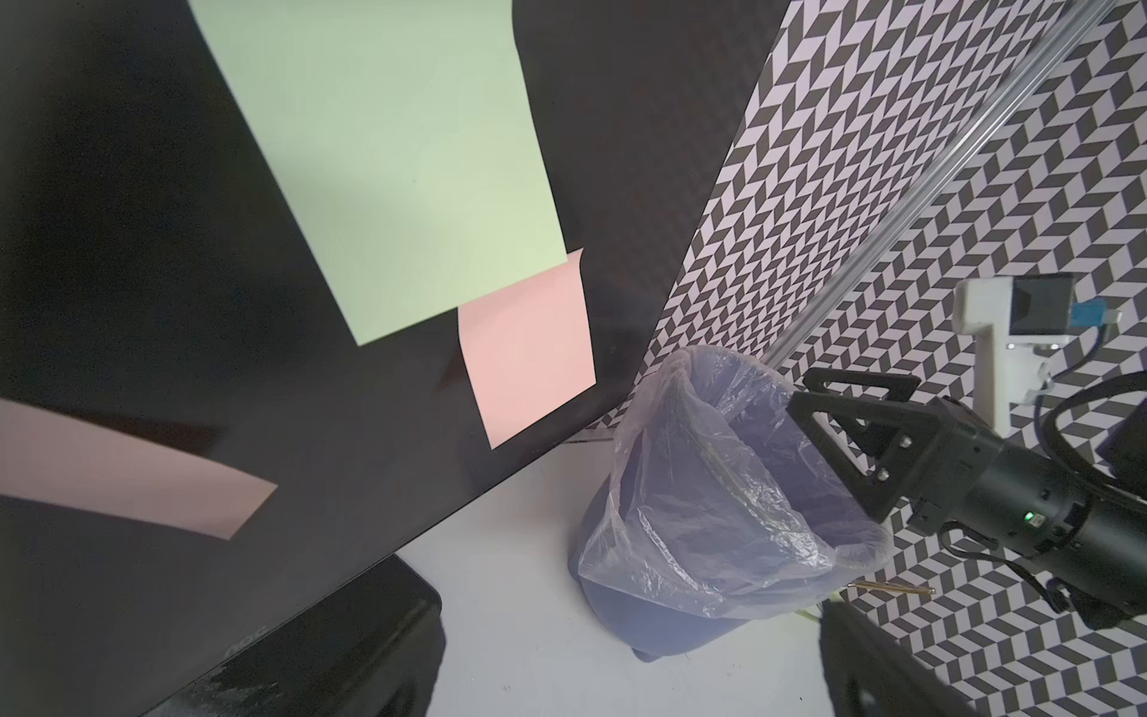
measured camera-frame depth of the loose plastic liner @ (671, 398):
0.33 meters.
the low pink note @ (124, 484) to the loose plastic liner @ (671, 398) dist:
0.29 meters.
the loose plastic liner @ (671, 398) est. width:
0.25 meters.
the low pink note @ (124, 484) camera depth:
0.10 meters.
